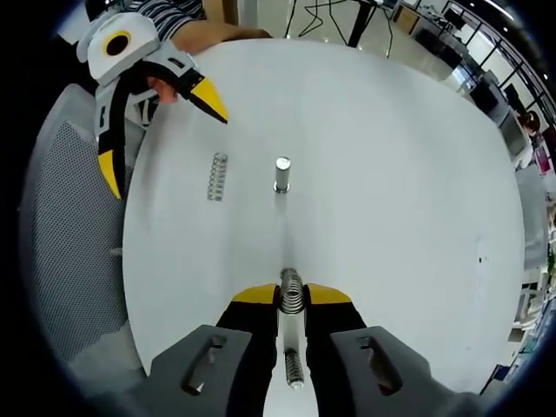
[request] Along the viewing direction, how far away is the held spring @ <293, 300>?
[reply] 0.104 m
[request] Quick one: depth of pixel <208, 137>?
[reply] 0.207 m
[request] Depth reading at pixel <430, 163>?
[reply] 0.218 m
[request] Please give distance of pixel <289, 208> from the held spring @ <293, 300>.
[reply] 0.101 m
